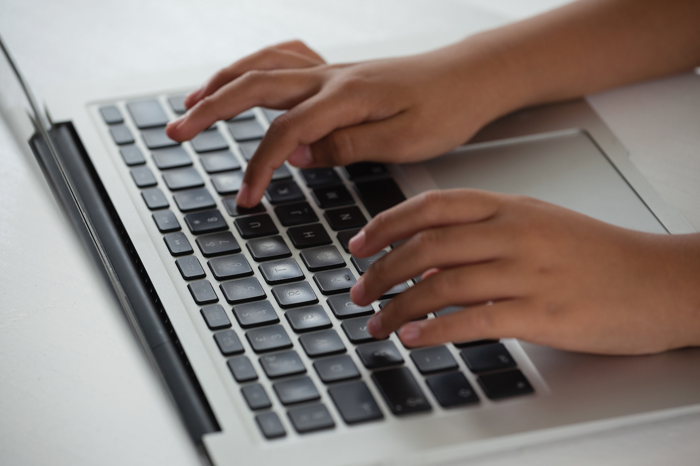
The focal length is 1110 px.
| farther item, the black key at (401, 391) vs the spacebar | spacebar |
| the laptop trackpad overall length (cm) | 11.5 |
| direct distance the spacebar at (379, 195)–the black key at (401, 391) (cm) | 11.3 |
